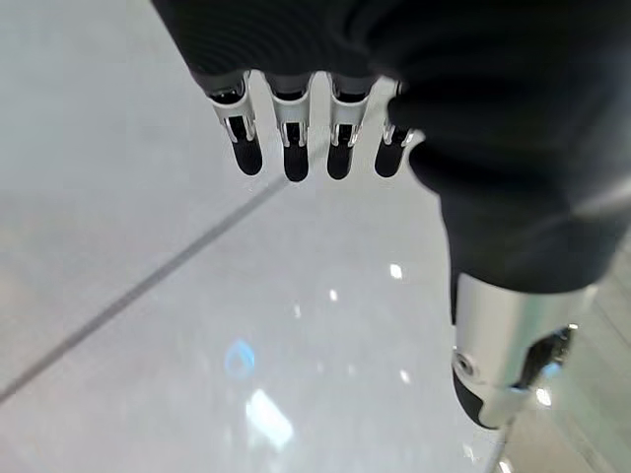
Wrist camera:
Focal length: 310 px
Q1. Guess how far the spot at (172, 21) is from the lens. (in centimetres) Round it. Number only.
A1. 7

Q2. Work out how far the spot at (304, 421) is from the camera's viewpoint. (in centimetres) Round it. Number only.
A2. 48

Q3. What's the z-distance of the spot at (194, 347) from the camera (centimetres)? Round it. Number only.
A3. 45

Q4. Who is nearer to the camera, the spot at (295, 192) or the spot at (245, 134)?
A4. spot at (245, 134)

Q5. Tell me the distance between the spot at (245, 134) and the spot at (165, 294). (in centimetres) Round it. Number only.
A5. 38

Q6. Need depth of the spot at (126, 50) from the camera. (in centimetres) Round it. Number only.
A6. 51

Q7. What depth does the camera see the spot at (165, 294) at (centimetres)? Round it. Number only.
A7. 45

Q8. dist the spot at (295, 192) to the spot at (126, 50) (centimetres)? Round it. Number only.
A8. 36

